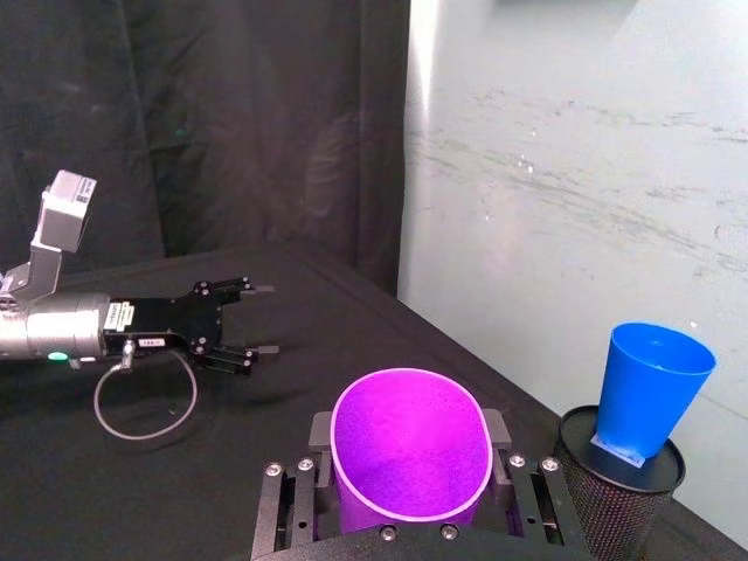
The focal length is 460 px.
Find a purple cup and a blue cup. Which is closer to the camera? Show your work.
Purple cup: at (409, 431), depth ≈ 16.9 cm
Blue cup: at (652, 406), depth ≈ 30.0 cm
Comparison: 16.9 < 30.0
Closer: purple cup
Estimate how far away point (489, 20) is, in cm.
80.6
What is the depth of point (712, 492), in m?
0.64
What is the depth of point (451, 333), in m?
1.09
